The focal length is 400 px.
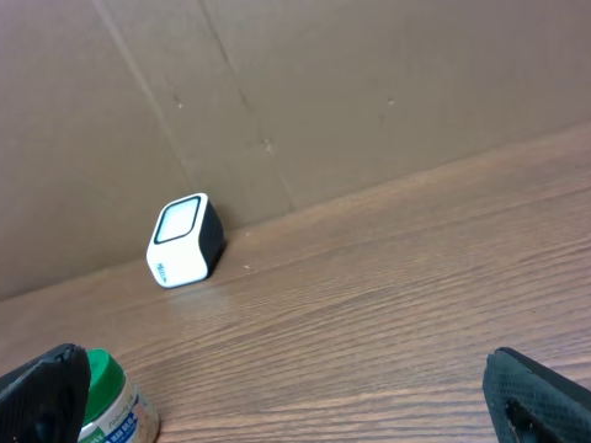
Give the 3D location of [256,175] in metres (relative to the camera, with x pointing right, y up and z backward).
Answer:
(-0.063, 0.075, -0.647)

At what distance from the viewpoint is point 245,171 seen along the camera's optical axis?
2.121 feet

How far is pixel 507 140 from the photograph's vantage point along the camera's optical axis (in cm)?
55.8

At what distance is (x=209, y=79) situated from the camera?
58.2 centimetres

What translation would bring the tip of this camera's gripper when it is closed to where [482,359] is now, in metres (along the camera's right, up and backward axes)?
(0.135, -0.066, -0.192)

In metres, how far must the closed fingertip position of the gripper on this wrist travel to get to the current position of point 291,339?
0.30

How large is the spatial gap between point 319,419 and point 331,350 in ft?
0.22

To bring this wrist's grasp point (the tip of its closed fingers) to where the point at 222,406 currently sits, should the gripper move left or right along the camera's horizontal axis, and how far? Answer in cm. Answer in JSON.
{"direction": "left", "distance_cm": 6.3}

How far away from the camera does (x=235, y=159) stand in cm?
63.8

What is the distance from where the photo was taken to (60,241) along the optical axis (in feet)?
2.60

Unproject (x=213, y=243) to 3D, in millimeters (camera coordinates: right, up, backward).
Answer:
(-123, -32, -604)

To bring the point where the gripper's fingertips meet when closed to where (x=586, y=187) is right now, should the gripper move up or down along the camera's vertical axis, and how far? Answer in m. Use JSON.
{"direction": "up", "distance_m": 0.070}

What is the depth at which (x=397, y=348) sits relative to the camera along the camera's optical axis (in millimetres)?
326

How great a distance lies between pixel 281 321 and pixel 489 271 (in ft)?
0.68

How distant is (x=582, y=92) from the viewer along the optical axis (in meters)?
0.51

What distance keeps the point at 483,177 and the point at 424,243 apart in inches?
5.77

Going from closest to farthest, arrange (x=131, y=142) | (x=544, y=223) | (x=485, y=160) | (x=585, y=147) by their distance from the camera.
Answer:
1. (x=544, y=223)
2. (x=585, y=147)
3. (x=485, y=160)
4. (x=131, y=142)

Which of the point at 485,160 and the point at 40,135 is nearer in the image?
the point at 485,160

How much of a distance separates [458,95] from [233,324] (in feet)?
1.38

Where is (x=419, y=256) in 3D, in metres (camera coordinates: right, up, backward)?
(0.131, -0.037, -0.422)

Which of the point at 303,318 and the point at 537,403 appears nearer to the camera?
the point at 537,403

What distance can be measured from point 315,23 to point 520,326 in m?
0.43

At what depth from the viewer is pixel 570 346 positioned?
269 mm

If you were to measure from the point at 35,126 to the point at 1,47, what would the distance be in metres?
0.12

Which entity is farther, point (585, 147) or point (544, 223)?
point (585, 147)

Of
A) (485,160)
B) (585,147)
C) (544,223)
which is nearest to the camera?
(544,223)

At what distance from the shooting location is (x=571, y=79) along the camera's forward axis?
1.669 ft
